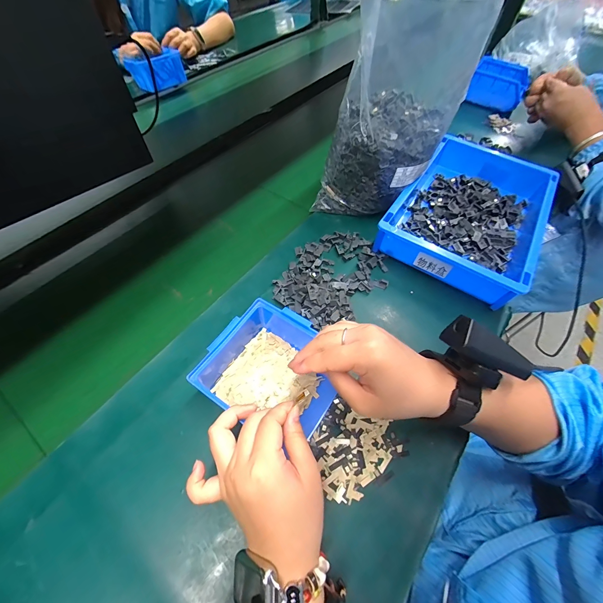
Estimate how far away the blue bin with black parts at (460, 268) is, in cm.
47.6
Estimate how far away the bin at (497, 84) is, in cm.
74.0
